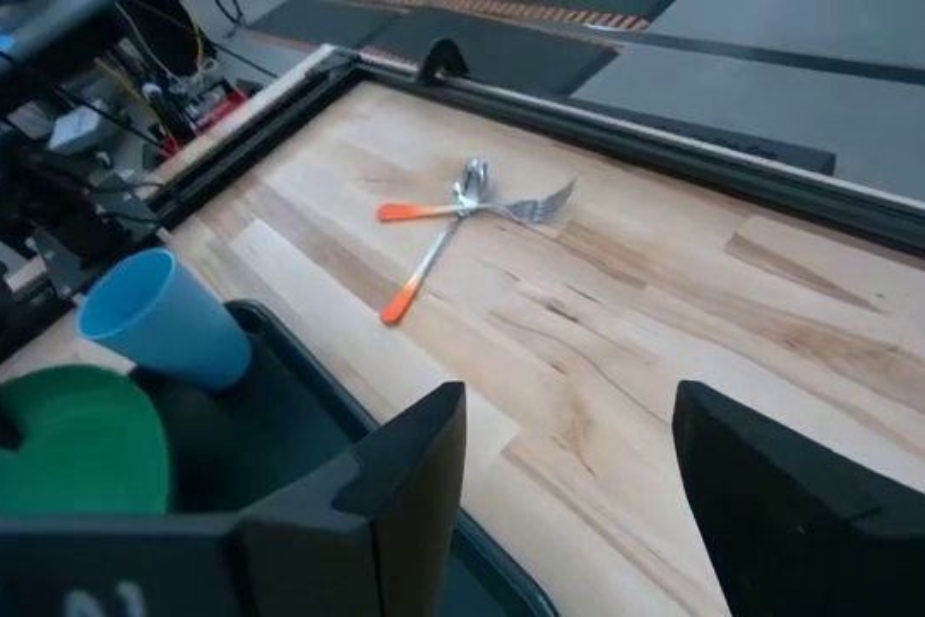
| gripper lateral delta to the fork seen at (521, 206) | left by 0.9cm |
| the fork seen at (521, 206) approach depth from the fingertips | 37.8cm |
